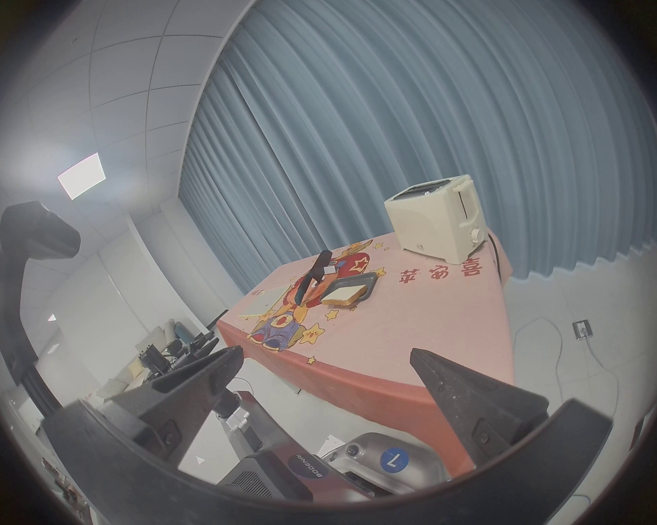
Q: How far away does pixel column 184, row 175 sit from the point where this was shot? [centimeters] Leave out the unit.
A: 244
Q: I'd like to know which is nearer the camera: pixel column 335, row 394 or pixel column 368, row 227.
A: pixel column 335, row 394
Q: Could you estimate how much farther pixel column 253, row 219 is from the camera than pixel column 401, row 374? [centimeters] Leave out the unit.
A: 180
Q: Q: distance between pixel column 335, row 394 and pixel column 460, row 235? [centimeters] Leave out the unit.
A: 41
Q: Is pixel column 460, row 235 out past 70 cm from the camera?
A: No.
